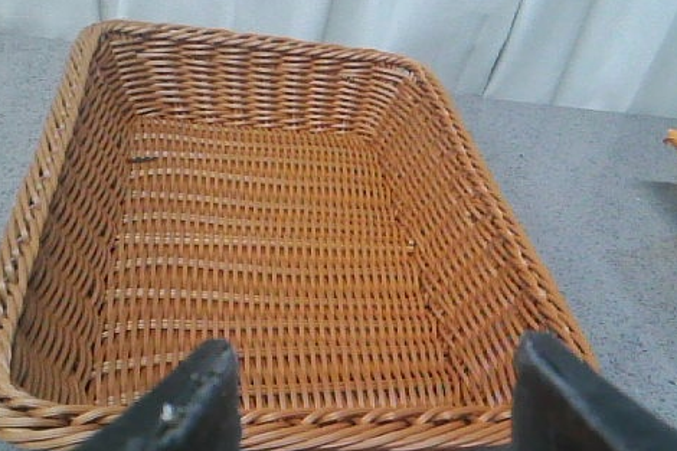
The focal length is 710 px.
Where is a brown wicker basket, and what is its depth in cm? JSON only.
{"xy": [290, 199], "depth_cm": 44.9}
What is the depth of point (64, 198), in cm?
33.0
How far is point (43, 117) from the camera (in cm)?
47.8
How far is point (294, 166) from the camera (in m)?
0.481
